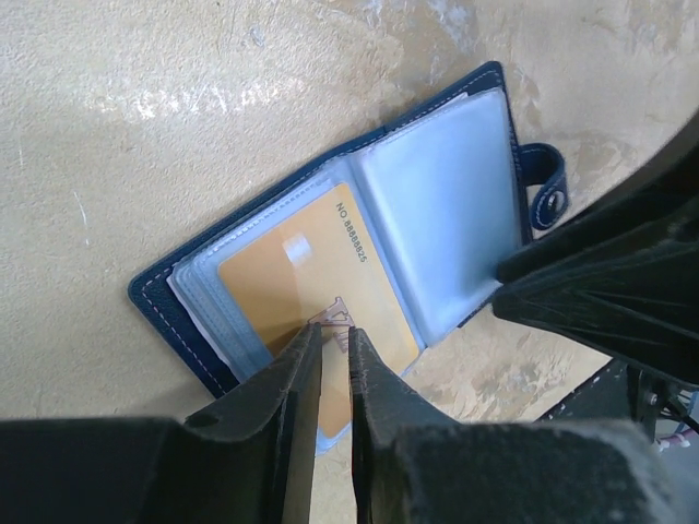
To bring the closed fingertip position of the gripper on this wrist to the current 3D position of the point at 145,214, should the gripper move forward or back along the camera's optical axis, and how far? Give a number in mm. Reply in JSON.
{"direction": "back", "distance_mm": 23}

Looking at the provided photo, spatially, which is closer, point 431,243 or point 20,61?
point 20,61

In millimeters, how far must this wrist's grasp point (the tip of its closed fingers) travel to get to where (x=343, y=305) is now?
15

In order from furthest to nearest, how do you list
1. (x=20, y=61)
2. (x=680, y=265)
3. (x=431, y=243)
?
(x=431, y=243) → (x=680, y=265) → (x=20, y=61)

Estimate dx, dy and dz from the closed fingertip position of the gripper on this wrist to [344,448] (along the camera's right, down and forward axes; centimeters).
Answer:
(0.3, 5.7, 4.2)

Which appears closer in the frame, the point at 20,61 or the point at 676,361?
the point at 20,61

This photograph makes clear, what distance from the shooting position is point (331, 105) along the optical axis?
0.151 m

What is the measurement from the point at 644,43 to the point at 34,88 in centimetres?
31.0

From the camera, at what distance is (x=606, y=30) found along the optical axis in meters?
0.231

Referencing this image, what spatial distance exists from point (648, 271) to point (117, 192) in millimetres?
168

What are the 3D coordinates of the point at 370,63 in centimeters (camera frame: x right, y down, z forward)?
(0.5, -7.4, 15.6)

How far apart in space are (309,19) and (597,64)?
0.179 m

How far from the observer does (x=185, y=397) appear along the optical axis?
0.471 ft

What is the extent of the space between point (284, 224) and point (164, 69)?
0.185 feet

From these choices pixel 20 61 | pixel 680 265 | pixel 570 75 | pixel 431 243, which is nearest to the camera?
pixel 20 61

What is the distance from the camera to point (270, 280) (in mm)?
141

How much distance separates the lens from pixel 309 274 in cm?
14.8

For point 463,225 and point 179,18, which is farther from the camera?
point 463,225

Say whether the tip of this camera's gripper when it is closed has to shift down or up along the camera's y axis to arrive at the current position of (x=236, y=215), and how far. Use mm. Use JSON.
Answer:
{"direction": "up", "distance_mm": 41}

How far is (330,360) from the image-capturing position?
16.1 cm

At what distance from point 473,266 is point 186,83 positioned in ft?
0.443

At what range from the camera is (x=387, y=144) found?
0.511 feet

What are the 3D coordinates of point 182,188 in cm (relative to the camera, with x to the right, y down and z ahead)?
(-5.3, -2.4, 12.9)

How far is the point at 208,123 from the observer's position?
129mm

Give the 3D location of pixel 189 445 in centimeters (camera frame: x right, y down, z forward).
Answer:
(-1.5, 1.7, 3.9)

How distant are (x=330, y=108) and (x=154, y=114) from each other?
0.191 feet

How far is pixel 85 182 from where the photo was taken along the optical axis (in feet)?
0.378
